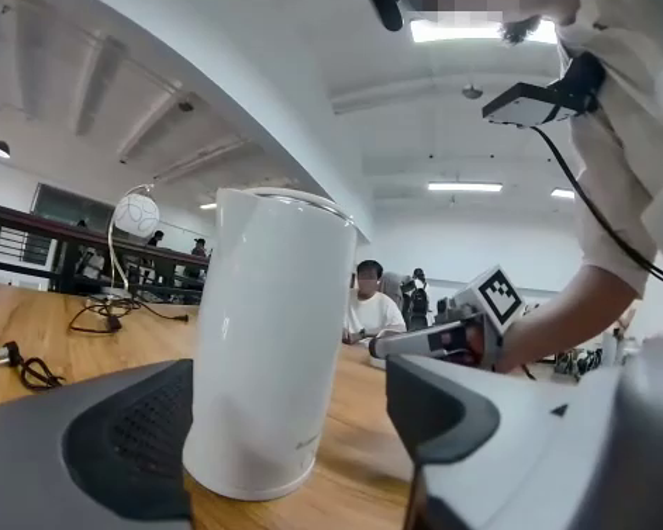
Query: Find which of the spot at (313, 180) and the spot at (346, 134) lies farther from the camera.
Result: The spot at (346, 134).
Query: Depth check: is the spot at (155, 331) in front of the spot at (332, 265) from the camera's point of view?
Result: No.
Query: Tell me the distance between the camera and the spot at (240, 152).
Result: 3.81 meters.
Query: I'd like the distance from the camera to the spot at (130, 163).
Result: 3.56 meters.
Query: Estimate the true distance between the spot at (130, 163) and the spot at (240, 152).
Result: 3.18 meters.
